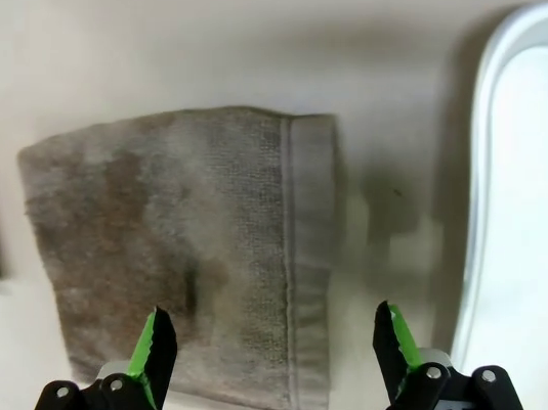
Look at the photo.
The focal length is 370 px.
Seen from the camera, point (178, 184) lies at a depth of 160 mm.
Measured from the camera, point (114, 358) sits behind point (532, 57) by 81 mm.
The distance from the camera to point (260, 380) is 178 mm.
From where the picture was taken, point (322, 198) is about 146 mm away.
The z-distance from the camera to point (280, 83) is 150 mm.
Looking through the camera, point (293, 280) is about 157 mm away.
The direct distance between point (322, 198) and point (293, 280) works out to 38 mm.
